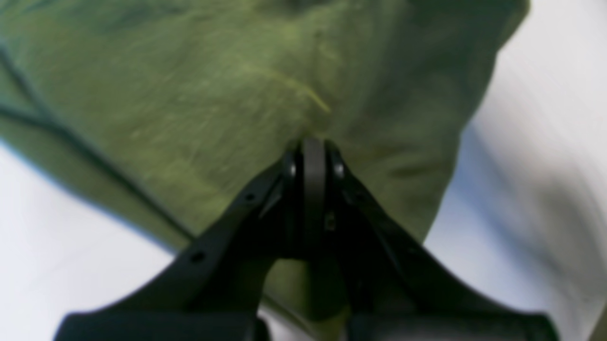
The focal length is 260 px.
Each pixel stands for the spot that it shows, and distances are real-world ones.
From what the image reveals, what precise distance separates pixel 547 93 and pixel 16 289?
0.277m

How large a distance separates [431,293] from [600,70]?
0.744 feet

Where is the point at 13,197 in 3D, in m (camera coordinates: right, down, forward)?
(-0.116, 0.009, 0.099)

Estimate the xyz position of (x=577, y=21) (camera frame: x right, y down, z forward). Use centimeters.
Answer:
(19.3, -10.9, 17.9)

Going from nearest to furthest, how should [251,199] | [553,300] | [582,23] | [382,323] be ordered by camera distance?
[382,323], [251,199], [553,300], [582,23]

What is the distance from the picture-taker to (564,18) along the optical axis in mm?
177

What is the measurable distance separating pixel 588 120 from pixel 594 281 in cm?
9.6

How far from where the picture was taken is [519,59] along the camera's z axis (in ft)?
0.530

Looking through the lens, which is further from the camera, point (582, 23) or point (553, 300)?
point (582, 23)

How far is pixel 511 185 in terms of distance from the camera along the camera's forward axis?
5.65 inches

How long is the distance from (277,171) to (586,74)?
0.216m

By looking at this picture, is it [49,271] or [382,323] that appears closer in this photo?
[382,323]

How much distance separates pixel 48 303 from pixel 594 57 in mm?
326

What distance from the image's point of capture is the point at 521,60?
0.162 meters

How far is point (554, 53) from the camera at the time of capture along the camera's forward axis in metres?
0.167

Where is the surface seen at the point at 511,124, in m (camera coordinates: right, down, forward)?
(0.120, -0.029, 0.151)

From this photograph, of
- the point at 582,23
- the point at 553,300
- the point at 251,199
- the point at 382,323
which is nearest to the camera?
the point at 382,323

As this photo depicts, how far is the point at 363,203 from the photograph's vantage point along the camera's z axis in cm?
8.3

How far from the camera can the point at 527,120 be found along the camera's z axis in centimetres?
15.3

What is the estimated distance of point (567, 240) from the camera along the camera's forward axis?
137mm

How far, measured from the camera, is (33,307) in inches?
3.46

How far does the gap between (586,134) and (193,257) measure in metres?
0.220

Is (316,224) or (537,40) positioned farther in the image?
(537,40)
